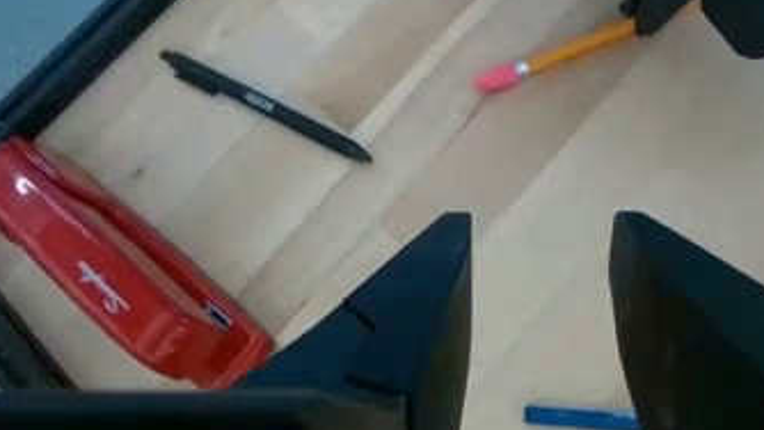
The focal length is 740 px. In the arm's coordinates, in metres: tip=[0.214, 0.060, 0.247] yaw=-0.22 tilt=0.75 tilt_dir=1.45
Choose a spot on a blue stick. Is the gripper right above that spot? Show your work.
Blue stick: pixel (582, 419)
Spot straight below the gripper: (546, 382)
Gap right in the picture ≈ 0.016 m
Gap up in the picture ≈ -0.017 m
Picture right, in the arm's axes = (cos(yaw), sin(yaw)) = (cos(-0.22), sin(-0.22)) = (0.976, -0.218)
Picture up, in the arm's axes = (-sin(yaw), cos(yaw)) = (0.218, 0.976)
Move = gap right × picture right + gap up × picture up = 0.016 × (0.976, -0.218) + (-0.017) × (0.218, 0.976) = (0.012, -0.020) m
New position = tip + move = (0.214, 0.060) + (0.012, -0.020) = (0.226, 0.040) m
Distance to move = √(0.012² + (-0.020)²) = 0.023 m
Lined up (within 0.02 m)? 0.023 ≥ 0.02, so no
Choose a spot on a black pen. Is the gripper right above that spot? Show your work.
Black pen: pixel (266, 108)
Spot straight below the gripper: (546, 382)
Gap right in the picture ≈ -0.150 m
Gap up in the picture ≈ 0.146 m
Picture right, in the arm's axes = (cos(yaw), sin(yaw)) = (cos(-0.22), sin(-0.22)) = (0.976, -0.218)
Picture up, in the arm's axes = (-sin(yaw), cos(yaw)) = (0.218, 0.976)
Move = gap right × picture right + gap up × picture up = -0.150 × (0.976, -0.218) + 0.146 × (0.218, 0.976) = (-0.115, 0.175) m
New position = tip + move = (0.214, 0.060) + (-0.115, 0.175) = (0.099, 0.235) m
Distance to move = √((-0.115)² + 0.175²) = 0.209 m
Lined up (within 0.02 m)? 0.209 ≥ 0.02, so no
